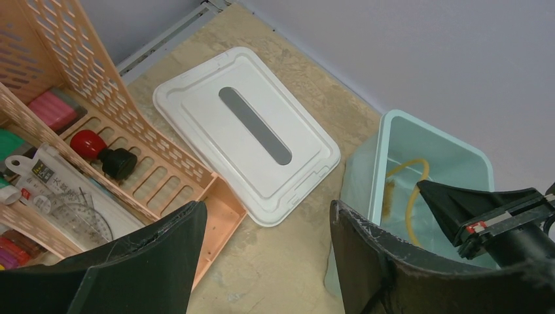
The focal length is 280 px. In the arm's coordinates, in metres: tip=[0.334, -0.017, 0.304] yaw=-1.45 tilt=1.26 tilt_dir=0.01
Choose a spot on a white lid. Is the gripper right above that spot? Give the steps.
White lid: at (247, 127)
Going straight down, the gripper lands at: (205, 253)
Error right in the picture ≈ 0.045 m
Error up in the picture ≈ 0.202 m
Picture right, in the arm's axes = (cos(yaw), sin(yaw)) = (cos(-1.45), sin(-1.45)) = (0.121, -0.993)
Picture up, in the arm's axes = (-sin(yaw), cos(yaw)) = (0.993, 0.121)
Move = error right × picture right + error up × picture up = 0.045 × (0.121, -0.993) + 0.202 × (0.993, 0.121) = (0.206, -0.020) m
Goal = tip + move = (0.334, -0.017) + (0.206, -0.020) = (0.540, -0.037) m
Distance to move = √(0.206² + (-0.020)²) = 0.207 m
Lined up (within 0.02 m)? 0.207 ≥ 0.02, so no
